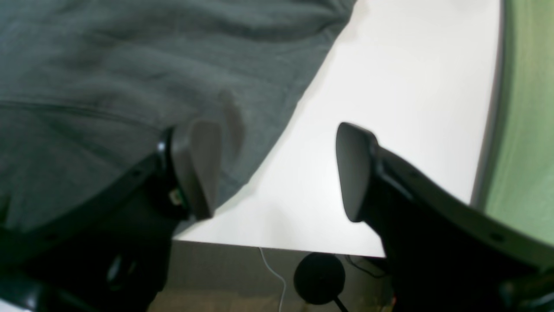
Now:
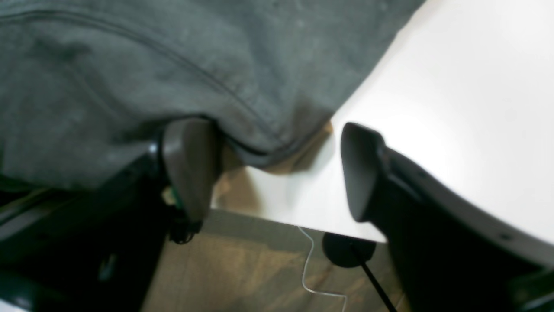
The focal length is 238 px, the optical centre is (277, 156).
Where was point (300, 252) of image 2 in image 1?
[273, 296]
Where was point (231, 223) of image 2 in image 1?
[198, 274]
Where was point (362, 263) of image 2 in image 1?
[335, 297]
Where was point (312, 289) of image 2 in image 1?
out of view
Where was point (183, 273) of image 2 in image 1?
out of view
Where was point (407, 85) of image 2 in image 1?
[301, 135]
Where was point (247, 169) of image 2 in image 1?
hidden
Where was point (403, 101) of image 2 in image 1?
[300, 145]
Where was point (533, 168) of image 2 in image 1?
hidden
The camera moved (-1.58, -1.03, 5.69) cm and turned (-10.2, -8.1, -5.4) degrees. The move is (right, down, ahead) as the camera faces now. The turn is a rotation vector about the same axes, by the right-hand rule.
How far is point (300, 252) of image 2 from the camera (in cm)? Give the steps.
Match in image 1: (273, 296)
Lens distortion: small
Without the rotation = (273, 296) rotated by (10.2, 8.1, 5.4) degrees = (295, 245)
Shift in y = 245 - 252 = -7 px, too small to triangulate
Depth ≈ 97.9 cm
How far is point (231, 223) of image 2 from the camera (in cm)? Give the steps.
Match in image 1: (198, 274)
Lens distortion: small
Without the rotation = (198, 274) rotated by (10.2, 8.1, 5.4) degrees = (230, 216)
Shift in y = 216 - 223 = -7 px, too small to triangulate
Depth ≈ 92.6 cm
